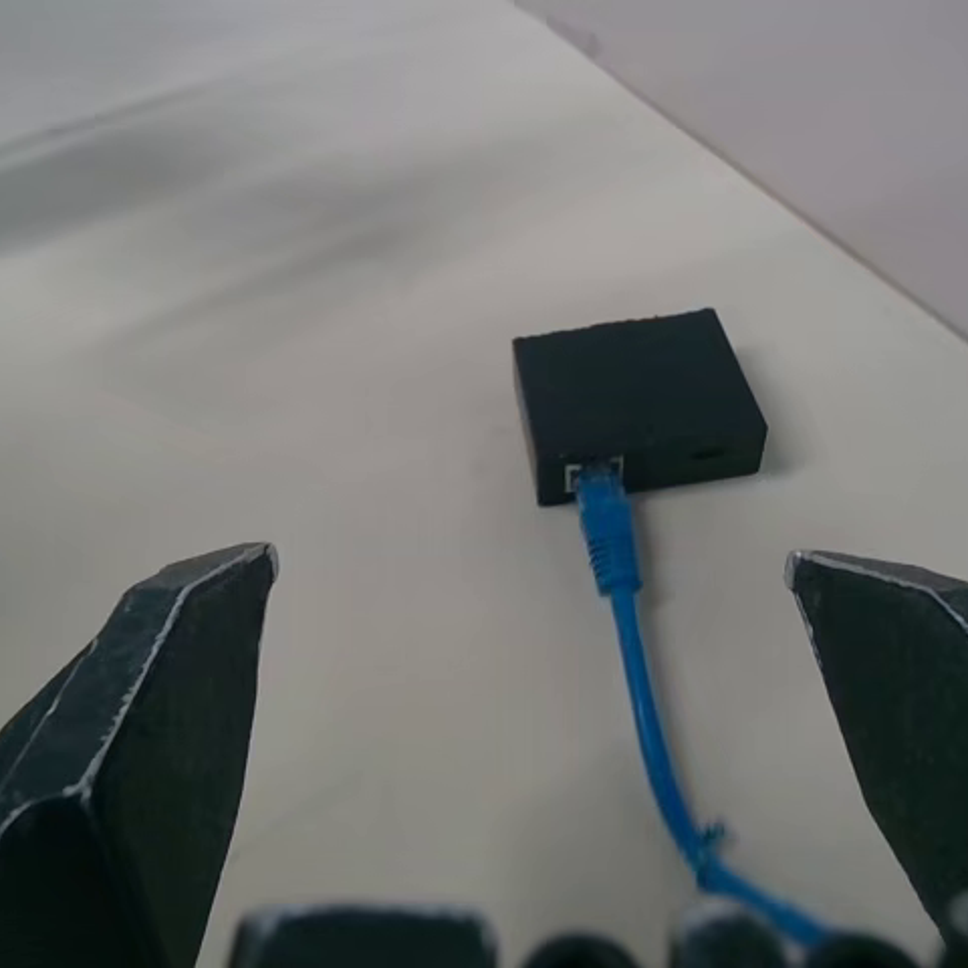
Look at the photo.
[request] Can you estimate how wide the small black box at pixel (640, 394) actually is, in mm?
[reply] about 54 mm
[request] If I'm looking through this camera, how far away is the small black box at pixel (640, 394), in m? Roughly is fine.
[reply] about 0.19 m
